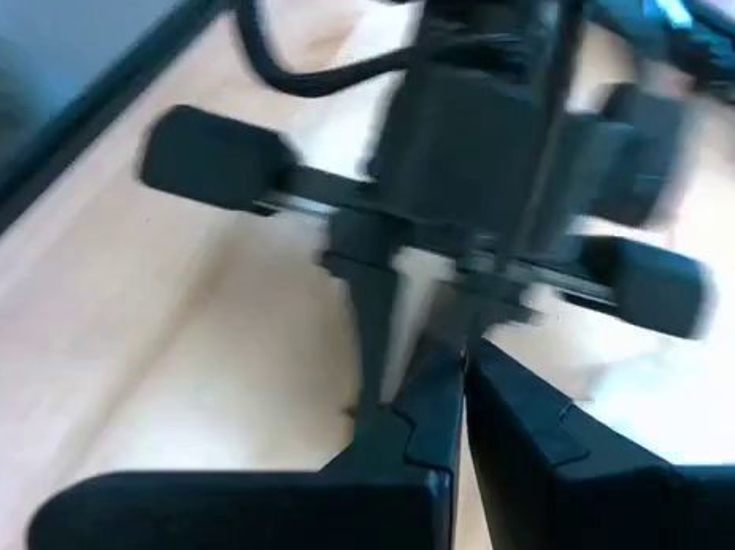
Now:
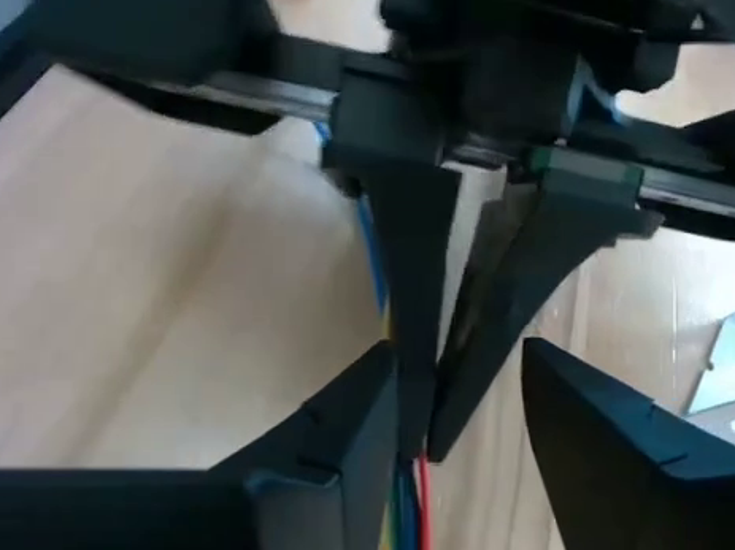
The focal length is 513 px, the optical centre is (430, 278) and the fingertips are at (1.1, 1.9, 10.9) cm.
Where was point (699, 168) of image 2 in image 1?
[575, 271]
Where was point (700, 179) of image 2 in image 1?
[575, 278]
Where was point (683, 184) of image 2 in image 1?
[563, 280]
